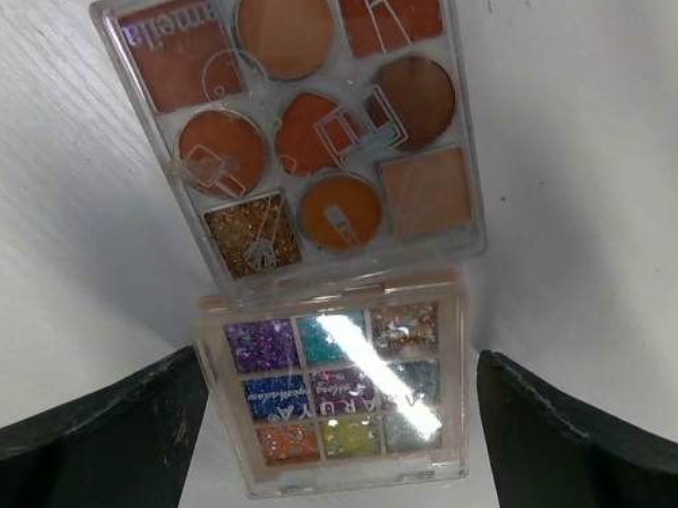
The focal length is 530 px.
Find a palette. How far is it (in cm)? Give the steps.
Pixel: (299, 96)
Opposite edges: (154, 148), (466, 105)
Apparent span = sqrt((466 - 154)**2 + (148 - 105)**2) = 315 px
Actual span ~ 6.7 cm
Distance from the camera = focal length * actual span / apparent span = 530 * 6.7 / 315 = 11.3 cm
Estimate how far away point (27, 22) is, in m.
0.103
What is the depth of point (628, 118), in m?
0.119
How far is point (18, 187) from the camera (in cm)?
12.0
